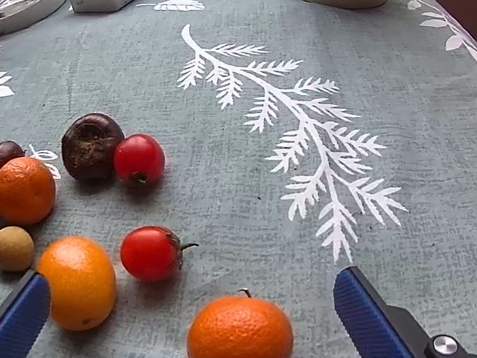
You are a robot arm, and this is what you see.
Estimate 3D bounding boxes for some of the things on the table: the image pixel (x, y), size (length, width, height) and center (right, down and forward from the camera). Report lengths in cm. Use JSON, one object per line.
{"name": "red cherry tomato", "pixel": [148, 253], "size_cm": [3.1, 1.9, 2.0], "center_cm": [-3.6, 3.6, 15.3]}
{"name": "red cherry tomato", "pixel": [139, 158], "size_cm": [2.7, 2.3, 2.1], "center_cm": [-5.5, -0.8, 19.2]}

